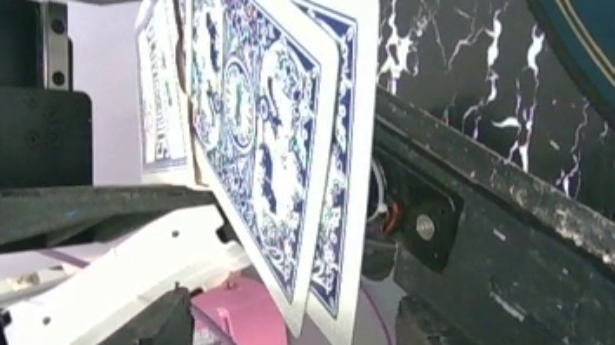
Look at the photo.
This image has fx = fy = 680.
Operator: distance from camera to the card near [164, 106]? Use a full sentence.
Robot: The card near [164, 106] lies at roughly 21.9 cm from the camera.
Operator: Which way should the end effector shift to line up with the card near [164, 106], left or right? Use a full sentence.
Robot: To center on the card near [164, 106], the arm must translate left.
